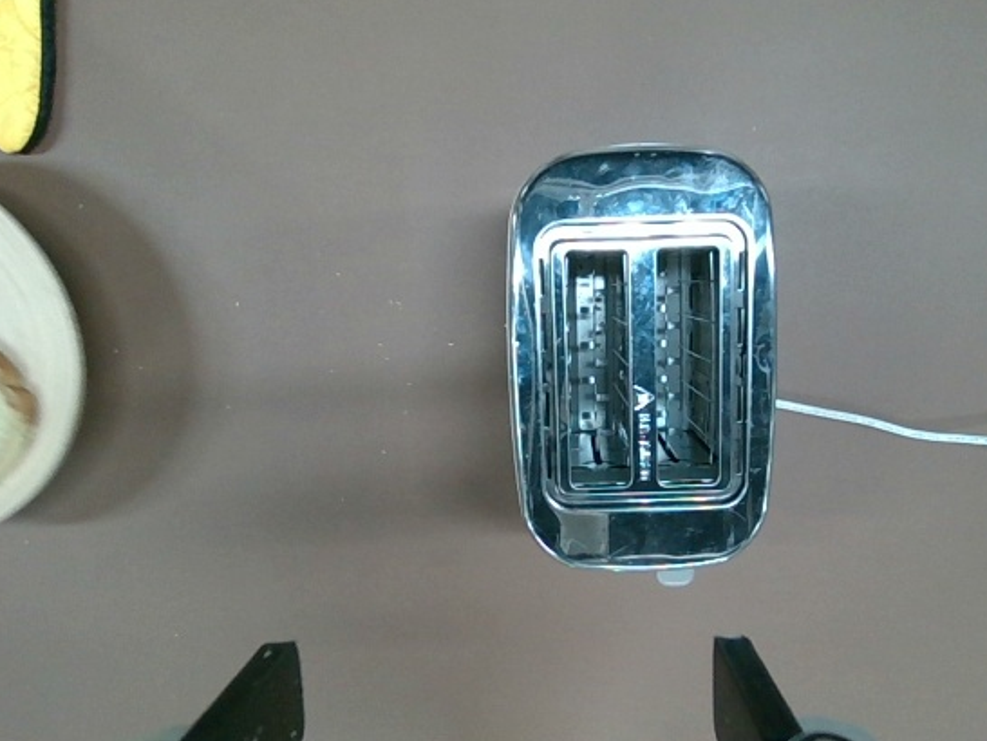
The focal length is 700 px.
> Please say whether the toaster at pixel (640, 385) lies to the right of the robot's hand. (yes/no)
Yes
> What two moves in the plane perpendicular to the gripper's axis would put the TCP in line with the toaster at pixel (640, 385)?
63 mm right / 38 mm up
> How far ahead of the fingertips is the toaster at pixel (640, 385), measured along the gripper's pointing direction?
~245 mm
